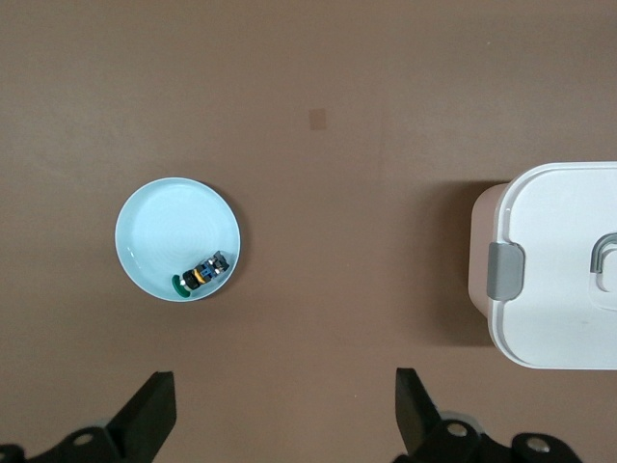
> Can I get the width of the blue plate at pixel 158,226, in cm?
Close to 18.7 cm.
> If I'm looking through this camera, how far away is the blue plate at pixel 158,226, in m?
0.563 m, roughly.
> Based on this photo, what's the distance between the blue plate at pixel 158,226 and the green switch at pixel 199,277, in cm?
It's about 10.5 cm.
